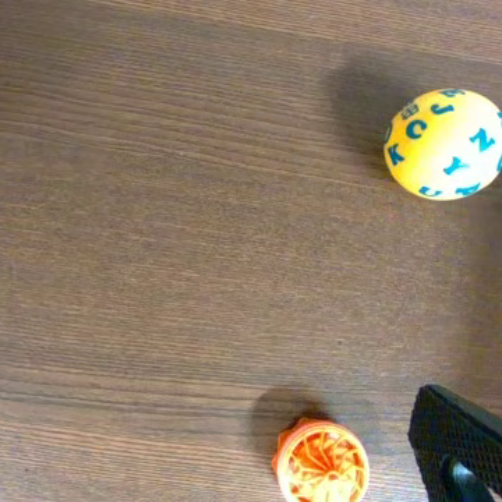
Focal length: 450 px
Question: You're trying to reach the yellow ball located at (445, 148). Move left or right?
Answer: right

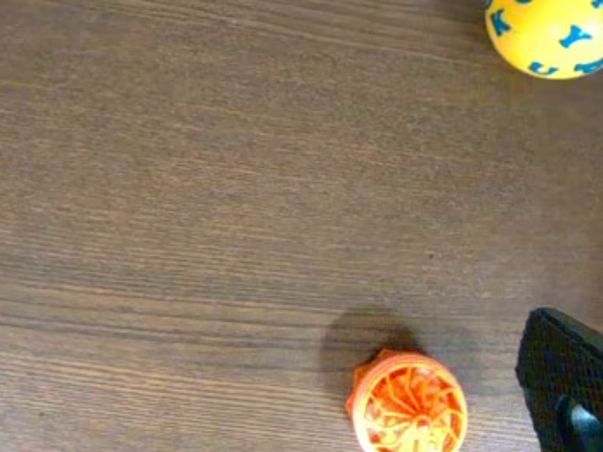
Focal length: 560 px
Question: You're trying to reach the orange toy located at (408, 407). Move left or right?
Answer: right

